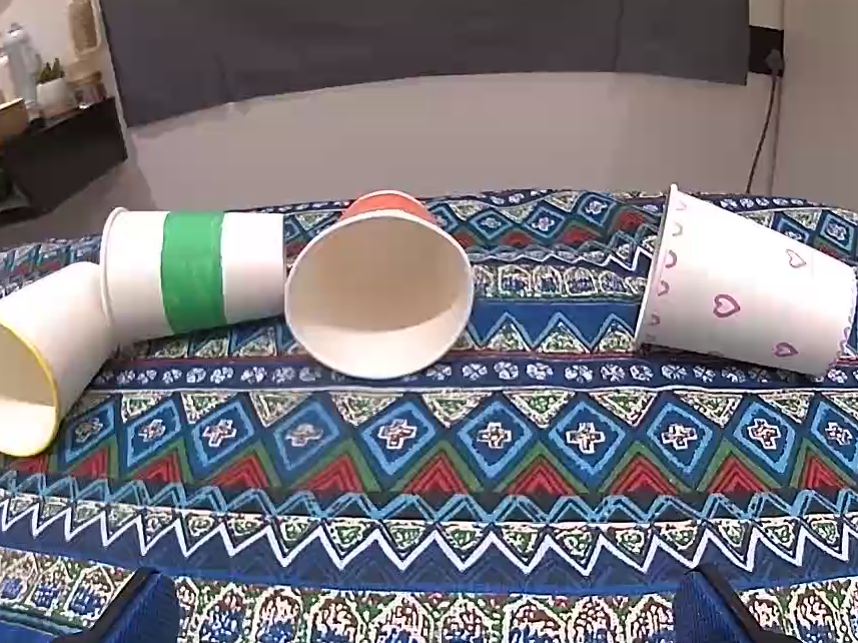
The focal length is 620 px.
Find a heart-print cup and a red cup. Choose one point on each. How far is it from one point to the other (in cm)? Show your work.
Heart-print cup: at (751, 299), depth ≈ 21.6 cm
Red cup: at (380, 294), depth ≈ 26.3 cm
Offset in the image plane ≈ 14.8 cm
Depth offset = 26.3 - 21.6 = 4.7 cm
Total distance = √(offset in the image plane² + depth offset²) = √(14.8² + 4.7²) = 15.5 cm
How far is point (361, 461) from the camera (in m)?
0.226
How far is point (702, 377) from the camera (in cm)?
24.9
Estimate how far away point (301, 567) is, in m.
0.186
